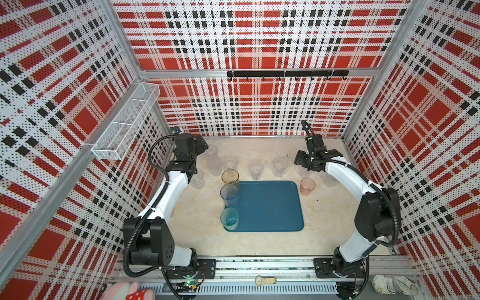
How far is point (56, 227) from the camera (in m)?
0.533
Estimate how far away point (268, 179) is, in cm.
103.6
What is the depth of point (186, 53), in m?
0.857
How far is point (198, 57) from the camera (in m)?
0.871
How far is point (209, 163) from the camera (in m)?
0.990
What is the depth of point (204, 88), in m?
0.998
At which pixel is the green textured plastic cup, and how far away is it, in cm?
(229, 217), 87.1 cm
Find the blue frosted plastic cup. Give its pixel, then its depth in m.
(229, 192), 0.893 m
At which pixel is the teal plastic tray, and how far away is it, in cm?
(278, 207), 91.6 cm
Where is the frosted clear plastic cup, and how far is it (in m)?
(214, 163), 0.992 m
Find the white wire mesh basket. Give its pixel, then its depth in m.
(114, 143), 0.694 m
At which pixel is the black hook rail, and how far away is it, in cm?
(263, 74), 89.7 cm
